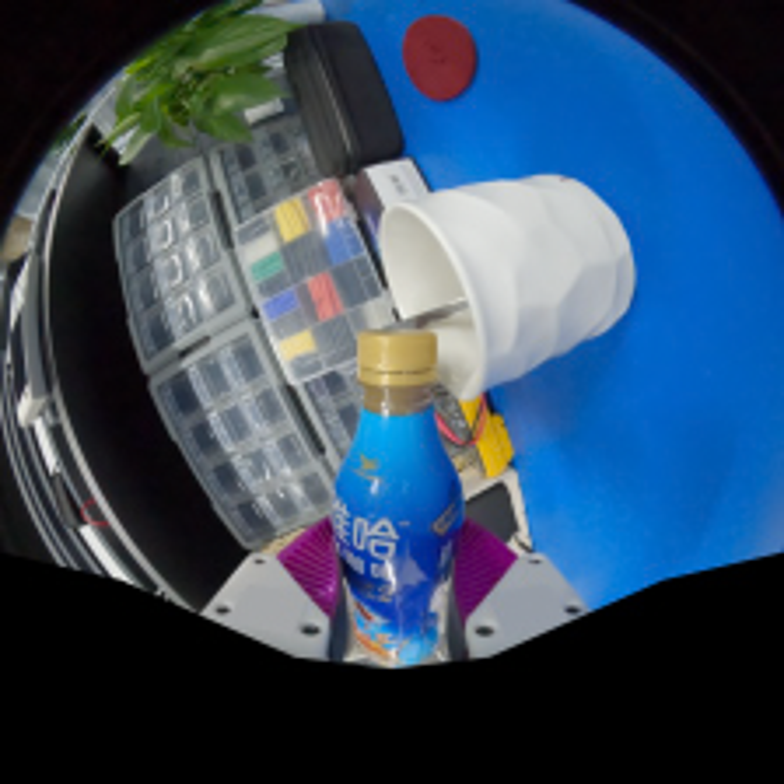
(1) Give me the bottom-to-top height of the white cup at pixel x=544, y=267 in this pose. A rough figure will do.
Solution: about 10 centimeters
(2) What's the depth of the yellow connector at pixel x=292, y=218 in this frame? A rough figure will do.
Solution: about 27 centimeters
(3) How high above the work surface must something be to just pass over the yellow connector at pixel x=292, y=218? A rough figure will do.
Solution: about 13 centimeters
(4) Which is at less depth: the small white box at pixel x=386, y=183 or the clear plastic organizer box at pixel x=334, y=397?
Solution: the small white box
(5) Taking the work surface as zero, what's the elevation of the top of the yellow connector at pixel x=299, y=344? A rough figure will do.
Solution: about 18 centimeters
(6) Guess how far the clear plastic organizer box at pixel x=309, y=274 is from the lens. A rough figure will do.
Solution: about 29 centimeters
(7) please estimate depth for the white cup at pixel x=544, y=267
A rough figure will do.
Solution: about 8 centimeters
